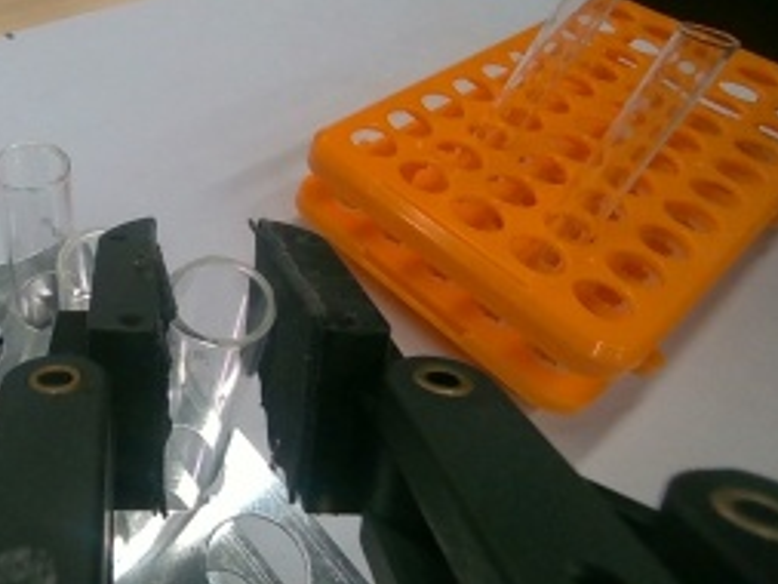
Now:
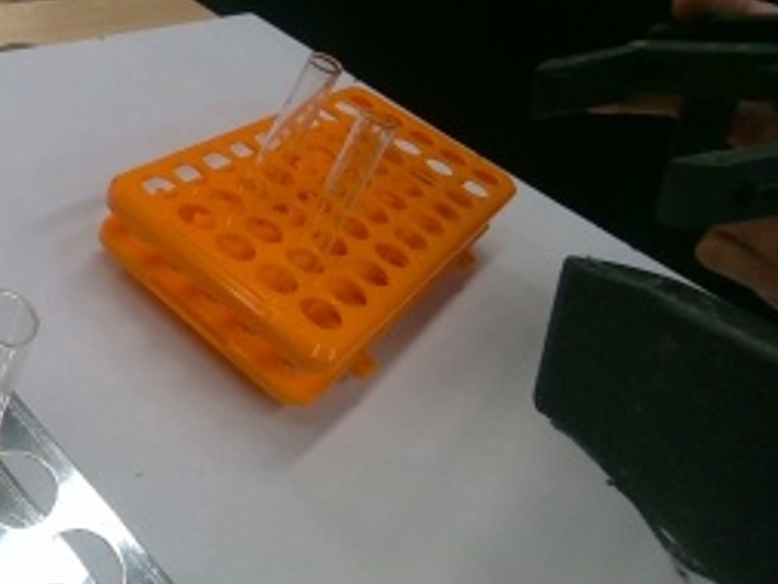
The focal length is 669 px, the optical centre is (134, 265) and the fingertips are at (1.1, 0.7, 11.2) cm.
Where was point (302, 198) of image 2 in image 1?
[557, 146]
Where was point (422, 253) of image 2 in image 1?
[734, 211]
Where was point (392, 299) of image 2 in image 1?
[698, 277]
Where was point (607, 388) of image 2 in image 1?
out of view
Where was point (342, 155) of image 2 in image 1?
[642, 85]
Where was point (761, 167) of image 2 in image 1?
out of view
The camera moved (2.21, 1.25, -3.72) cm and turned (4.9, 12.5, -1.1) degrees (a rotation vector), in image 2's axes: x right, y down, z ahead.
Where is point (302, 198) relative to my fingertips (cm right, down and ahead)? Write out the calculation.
In image 1: (557, 146)
Lens distortion: small
Corrected for the turn = (557, 146) rotated by (-4.9, -12.5, 1.1) degrees = (373, 219)
Parallax in x = 373 - 302 = 71 px
Pixels from centre = 373 - 134 = 239 px
Depth = (focal length * move right - pixels from centre * move ahead) / parallax = (669 * 2.21 - 239 * (-3.72)) / 71 = (1478.49 - (-889.08)) / 71 = 2367.57 / 71 = 33.3 cm
Right of the camera = (x - centre x) * depth / focal length = (302 - 134) * 33.3 / 669 = 8.4 cm
Down from the camera = (y - centre y) * depth / focal length = (198 - 265) * 33.3 / 669 = -3.3 cm
Offset = (right, down, depth) - fingertips = (8.4, -3.3, 33.3) - (1.1, 0.7, 11.2) = (7.3, -4.0, 22.1) cm
Between the fingers? no
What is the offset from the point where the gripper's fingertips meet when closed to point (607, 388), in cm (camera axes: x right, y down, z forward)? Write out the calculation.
In image 1: out of view, so can't triangulate
Depth: about 8.1 cm
Right of the camera = (x - centre x) * depth / focal length = (607 - 134) * 8.1 / 669 = 5.7 cm
Down from the camera = (y - centre y) * depth / focal length = (388 - 265) * 8.1 / 669 = 1.5 cm
Offset = (right, down, depth) - fingertips = (5.7, 1.5, 8.1) - (1.1, 0.7, 11.2) = (4.6, 0.8, -3.1) cm
Between the fingers? maybe
